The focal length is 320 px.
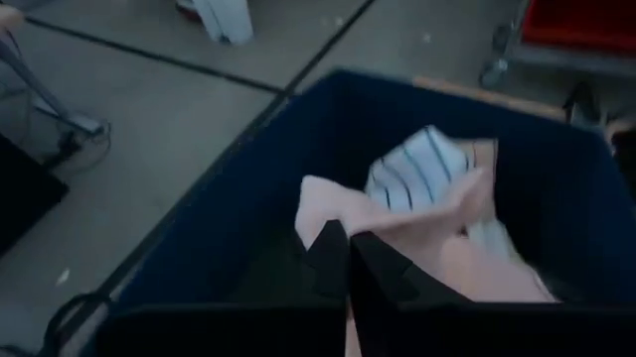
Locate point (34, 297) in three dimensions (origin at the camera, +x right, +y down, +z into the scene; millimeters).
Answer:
(-1210, 490, 1347)

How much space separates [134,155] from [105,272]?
2.219 feet

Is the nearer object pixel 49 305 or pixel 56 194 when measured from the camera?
pixel 49 305

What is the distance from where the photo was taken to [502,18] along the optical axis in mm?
2041

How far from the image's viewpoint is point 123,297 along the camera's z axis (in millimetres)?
229

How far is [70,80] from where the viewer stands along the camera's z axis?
2.318 metres

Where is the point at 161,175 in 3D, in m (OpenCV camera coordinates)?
(-0.822, -0.033, 1.656)

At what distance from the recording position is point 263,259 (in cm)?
33.6

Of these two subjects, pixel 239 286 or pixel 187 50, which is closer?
pixel 239 286

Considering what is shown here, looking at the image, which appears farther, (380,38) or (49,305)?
(380,38)

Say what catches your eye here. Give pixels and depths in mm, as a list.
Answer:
- pink garment [417,223]: 245 mm

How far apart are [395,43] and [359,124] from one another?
1.917m

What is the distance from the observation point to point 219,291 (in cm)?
31.2

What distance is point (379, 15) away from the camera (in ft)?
7.477

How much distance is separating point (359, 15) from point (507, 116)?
2.326m

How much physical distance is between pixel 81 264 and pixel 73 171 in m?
0.637

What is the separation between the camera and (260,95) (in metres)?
1.924

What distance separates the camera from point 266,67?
6.843ft
